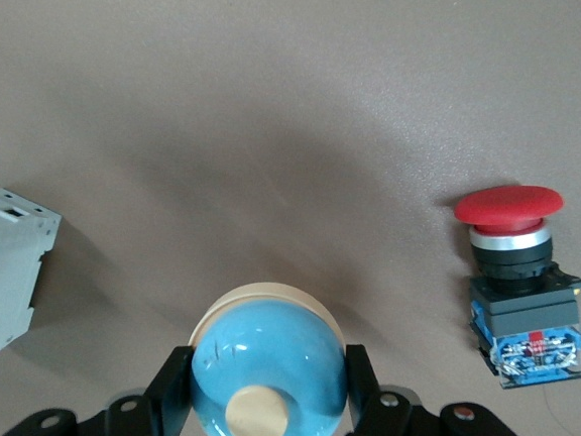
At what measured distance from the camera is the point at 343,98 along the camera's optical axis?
0.17 m

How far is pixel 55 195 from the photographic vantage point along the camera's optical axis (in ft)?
0.65

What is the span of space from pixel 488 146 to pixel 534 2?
59 millimetres

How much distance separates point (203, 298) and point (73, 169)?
9.1 cm

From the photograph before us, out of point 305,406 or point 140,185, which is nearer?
point 305,406

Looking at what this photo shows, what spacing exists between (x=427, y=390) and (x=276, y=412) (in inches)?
4.02

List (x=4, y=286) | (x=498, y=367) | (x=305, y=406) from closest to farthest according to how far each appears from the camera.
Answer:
(x=305, y=406) < (x=498, y=367) < (x=4, y=286)

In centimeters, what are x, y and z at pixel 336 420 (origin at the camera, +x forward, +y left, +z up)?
(13.2, -1.6, -6.9)

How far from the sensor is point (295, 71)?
0.565 feet

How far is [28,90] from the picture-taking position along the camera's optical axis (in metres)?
0.19

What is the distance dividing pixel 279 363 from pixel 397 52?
13.3cm

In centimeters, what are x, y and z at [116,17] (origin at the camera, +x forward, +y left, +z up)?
(17.8, 7.9, 9.1)

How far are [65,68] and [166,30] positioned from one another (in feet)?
0.18

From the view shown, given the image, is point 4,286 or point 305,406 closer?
point 305,406

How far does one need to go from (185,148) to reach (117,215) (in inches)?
1.94

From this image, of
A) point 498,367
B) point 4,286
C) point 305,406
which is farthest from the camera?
point 4,286

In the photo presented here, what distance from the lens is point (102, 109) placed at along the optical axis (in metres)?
0.19

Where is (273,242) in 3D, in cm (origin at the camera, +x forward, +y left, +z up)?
(18.7, 0.8, -1.2)

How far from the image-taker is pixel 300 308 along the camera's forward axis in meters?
0.14

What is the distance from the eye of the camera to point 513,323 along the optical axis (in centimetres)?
15.0

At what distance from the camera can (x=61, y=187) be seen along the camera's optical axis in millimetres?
196

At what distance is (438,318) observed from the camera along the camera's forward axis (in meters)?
0.18

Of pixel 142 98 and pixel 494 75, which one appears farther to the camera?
pixel 142 98
